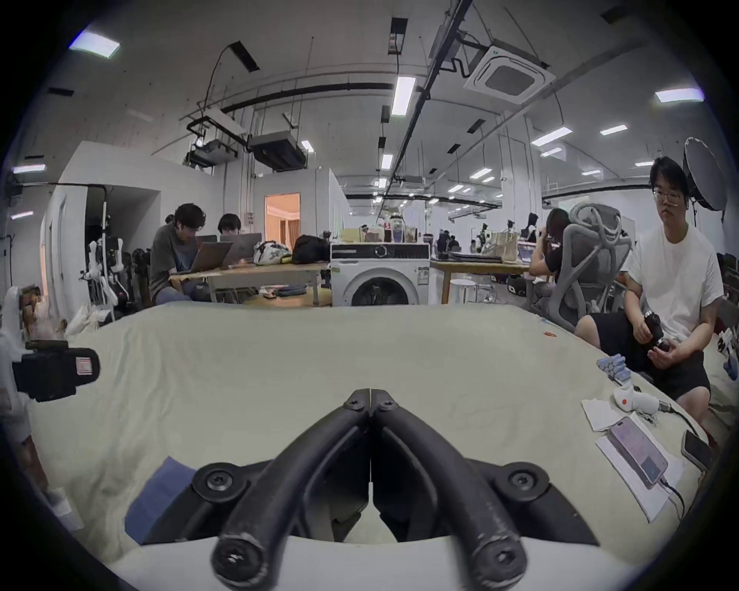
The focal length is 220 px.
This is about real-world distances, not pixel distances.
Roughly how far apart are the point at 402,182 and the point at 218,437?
8649 mm

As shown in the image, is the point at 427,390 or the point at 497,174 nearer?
the point at 427,390

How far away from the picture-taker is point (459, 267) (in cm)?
122.6

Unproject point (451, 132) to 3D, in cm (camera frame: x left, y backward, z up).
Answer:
(-289.9, -598.2, 579.6)

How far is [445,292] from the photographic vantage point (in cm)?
132.7

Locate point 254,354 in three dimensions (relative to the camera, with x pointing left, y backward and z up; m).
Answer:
(0.298, -0.505, -0.153)

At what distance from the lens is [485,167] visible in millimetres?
5714

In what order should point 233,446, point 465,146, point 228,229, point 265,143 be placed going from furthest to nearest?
1. point 465,146
2. point 265,143
3. point 228,229
4. point 233,446

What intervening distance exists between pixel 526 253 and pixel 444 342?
144.4 cm

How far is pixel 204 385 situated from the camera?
350mm

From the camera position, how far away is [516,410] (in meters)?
0.291

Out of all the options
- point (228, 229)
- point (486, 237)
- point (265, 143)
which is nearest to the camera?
point (228, 229)

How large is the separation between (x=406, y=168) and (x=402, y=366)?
28.571 ft

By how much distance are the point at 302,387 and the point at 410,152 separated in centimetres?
912.7

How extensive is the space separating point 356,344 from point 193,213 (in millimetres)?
1543

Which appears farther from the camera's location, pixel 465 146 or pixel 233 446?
pixel 465 146

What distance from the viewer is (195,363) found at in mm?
422

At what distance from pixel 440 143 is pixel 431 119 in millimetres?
1751

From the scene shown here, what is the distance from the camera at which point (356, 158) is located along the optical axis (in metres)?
7.296

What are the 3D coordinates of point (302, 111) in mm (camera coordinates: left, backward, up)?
(1975, -4752, 5430)

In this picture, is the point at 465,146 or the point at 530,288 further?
the point at 465,146

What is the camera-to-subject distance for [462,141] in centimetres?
650.4

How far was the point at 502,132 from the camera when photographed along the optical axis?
445.7 cm
